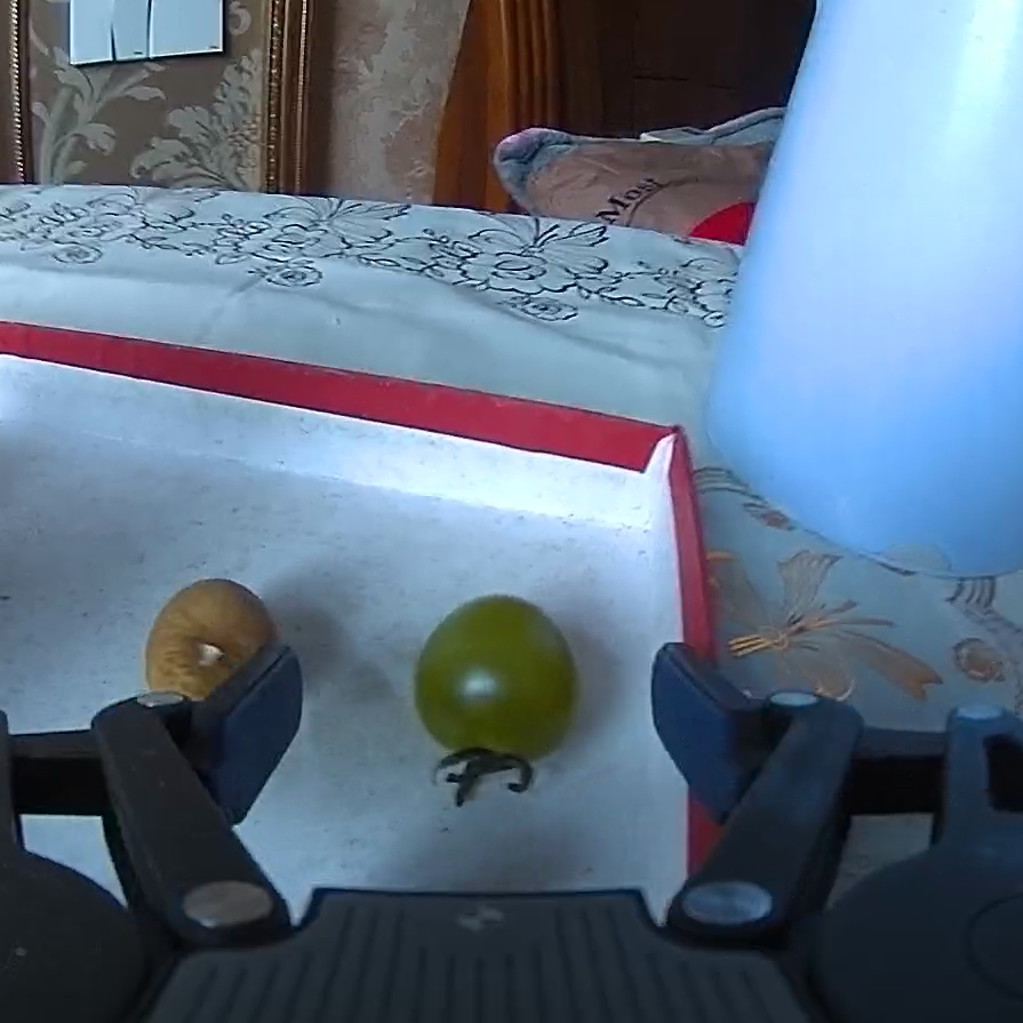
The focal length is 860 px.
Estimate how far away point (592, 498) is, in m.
0.24
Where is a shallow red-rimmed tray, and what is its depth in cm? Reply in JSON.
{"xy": [36, 484], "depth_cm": 23.5}
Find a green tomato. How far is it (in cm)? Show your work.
Position in the image: (493, 674)
Endpoints: (416, 665), (577, 684)
Span in the image = √((577 - 416)² + (684 - 665)²) = 162 px
Real span ≈ 3.2 cm
Depth = focal length · real span / span in the image = 860 · 3.2 / 162 = 17.0 cm
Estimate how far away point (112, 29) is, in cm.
76.8
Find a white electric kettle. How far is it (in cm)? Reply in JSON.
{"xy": [937, 324], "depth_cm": 22.4}
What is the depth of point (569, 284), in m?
0.42
